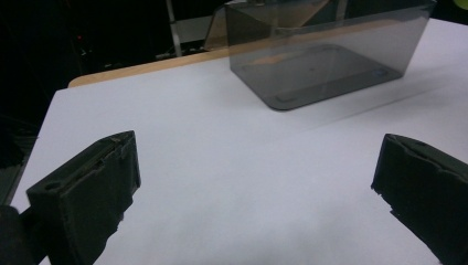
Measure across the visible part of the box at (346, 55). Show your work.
Actual size ≈ 25.1 cm
Opposite edges: (230, 55), (411, 55)
Size in the image = 411 − 230 = 181 px
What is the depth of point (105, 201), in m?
0.065
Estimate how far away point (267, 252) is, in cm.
16.4
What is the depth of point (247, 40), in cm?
30.3
